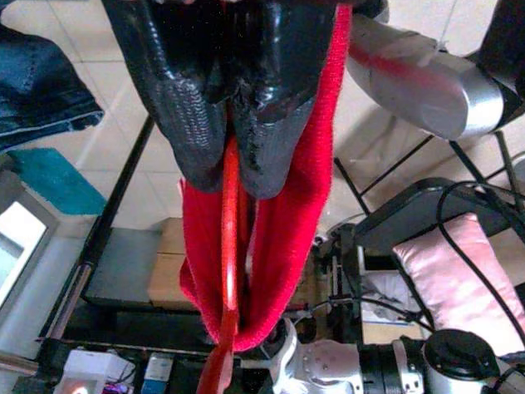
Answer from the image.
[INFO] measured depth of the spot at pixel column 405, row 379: 32.2 centimetres
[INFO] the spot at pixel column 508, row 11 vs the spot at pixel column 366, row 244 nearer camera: the spot at pixel column 508, row 11
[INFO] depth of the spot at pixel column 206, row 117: 6.4 centimetres
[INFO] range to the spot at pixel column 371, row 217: 98.7 centimetres
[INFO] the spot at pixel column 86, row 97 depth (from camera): 40.7 centimetres
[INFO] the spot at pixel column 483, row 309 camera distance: 87.3 centimetres
